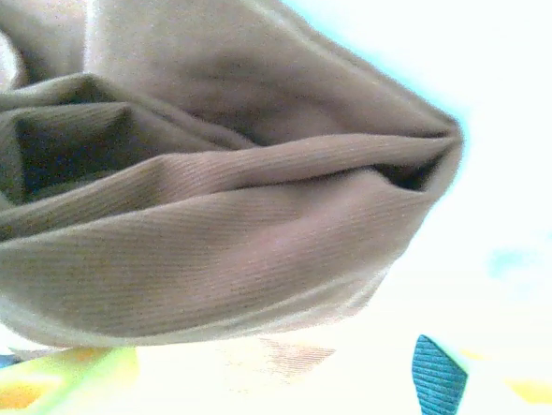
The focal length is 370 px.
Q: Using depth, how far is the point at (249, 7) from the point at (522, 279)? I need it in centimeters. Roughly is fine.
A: 10
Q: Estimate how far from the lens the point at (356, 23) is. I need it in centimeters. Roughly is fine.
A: 9
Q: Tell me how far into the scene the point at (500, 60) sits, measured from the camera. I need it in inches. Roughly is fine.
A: 3
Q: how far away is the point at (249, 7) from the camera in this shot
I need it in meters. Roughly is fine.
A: 0.09
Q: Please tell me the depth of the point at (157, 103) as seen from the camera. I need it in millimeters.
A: 102
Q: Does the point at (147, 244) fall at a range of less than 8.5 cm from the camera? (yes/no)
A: yes
